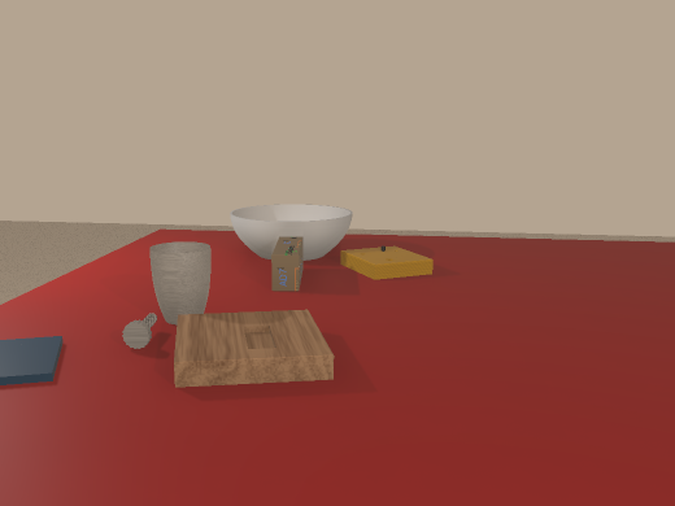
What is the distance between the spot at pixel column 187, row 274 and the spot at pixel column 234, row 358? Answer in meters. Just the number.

0.153

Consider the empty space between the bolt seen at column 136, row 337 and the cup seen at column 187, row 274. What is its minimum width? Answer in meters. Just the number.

0.016

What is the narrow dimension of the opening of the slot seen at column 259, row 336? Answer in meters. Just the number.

0.022

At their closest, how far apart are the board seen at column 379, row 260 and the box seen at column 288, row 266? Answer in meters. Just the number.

0.056

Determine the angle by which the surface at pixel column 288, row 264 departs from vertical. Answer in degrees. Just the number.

0

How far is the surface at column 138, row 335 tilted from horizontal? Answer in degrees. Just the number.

90

